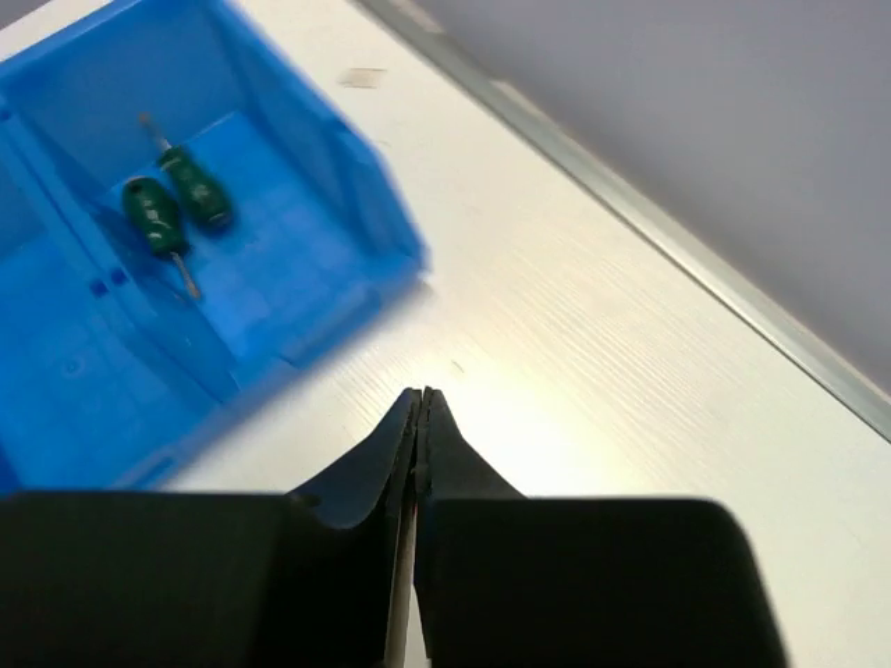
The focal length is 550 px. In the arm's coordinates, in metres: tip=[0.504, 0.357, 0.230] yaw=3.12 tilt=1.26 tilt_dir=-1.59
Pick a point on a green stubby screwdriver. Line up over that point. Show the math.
Green stubby screwdriver: pixel (146, 202)
Spot straight below the gripper: (440, 488)
Offset right in the image: about -0.204 m
Offset up in the image: about 0.188 m
Image right, in the arm's axes = (cos(yaw), sin(yaw)) = (cos(3.12), sin(3.12)) = (-1.000, 0.022)
Image up, in the arm's axes = (-sin(yaw), cos(yaw)) = (-0.022, -1.000)
Move = offset right * image right + offset up * image up = -0.204 * (-1.000, 0.022) + 0.188 * (-0.022, -1.000) = (0.200, -0.192) m
Goal = tip + move = (0.504, 0.357) + (0.200, -0.192) = (0.704, 0.165) m
Length of the move = sqrt(0.200^2 + (-0.192)^2) = 0.277 m
Already lined up (within 0.02 m)? 0.277 >= 0.02, so no
